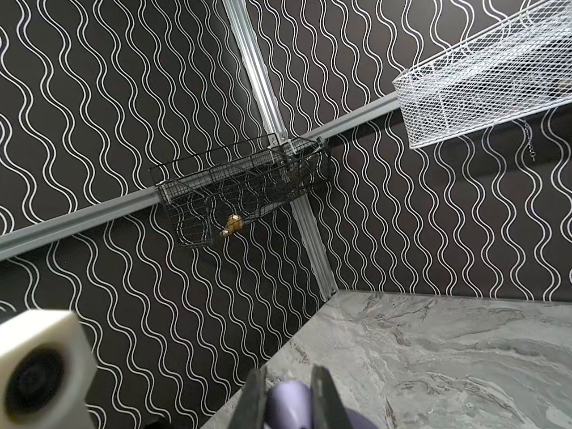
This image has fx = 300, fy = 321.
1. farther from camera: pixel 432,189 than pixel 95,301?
yes
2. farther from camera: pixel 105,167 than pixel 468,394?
yes
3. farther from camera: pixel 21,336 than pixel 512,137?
no
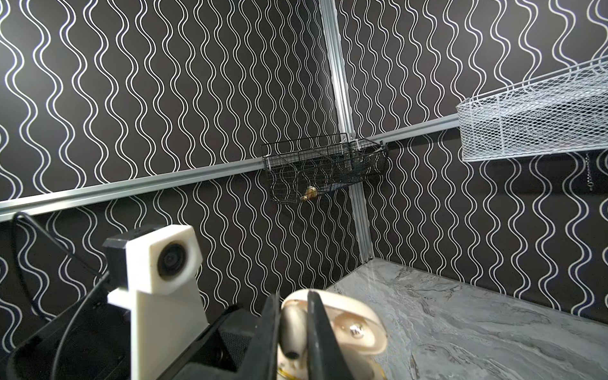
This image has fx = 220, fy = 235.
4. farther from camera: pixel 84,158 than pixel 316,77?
no
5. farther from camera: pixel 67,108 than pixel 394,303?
no
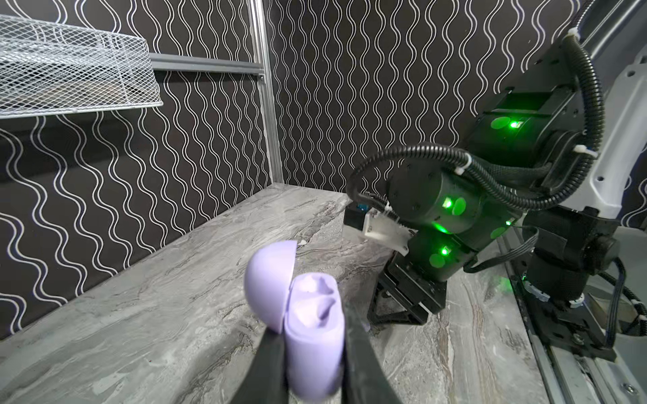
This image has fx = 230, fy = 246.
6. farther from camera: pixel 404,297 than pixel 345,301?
no
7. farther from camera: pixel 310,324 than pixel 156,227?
no
